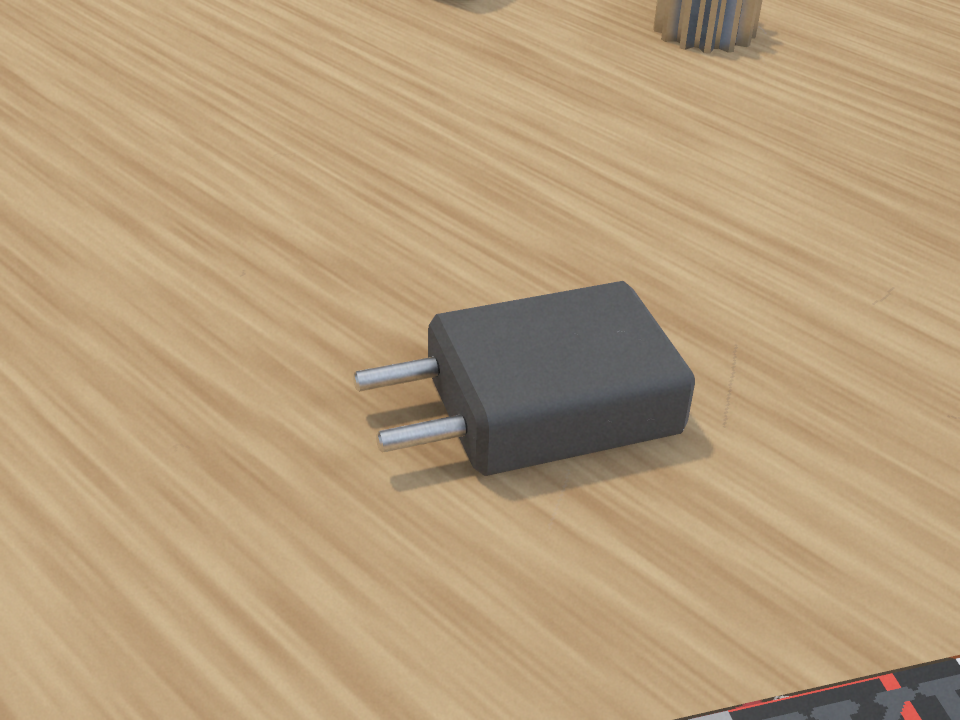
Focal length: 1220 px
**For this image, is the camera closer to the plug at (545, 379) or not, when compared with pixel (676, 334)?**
Yes.

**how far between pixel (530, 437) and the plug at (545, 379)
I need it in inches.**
0.5

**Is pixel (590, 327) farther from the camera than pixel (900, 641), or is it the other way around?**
pixel (590, 327)

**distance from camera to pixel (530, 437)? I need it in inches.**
9.4

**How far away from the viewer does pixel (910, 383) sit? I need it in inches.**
10.7

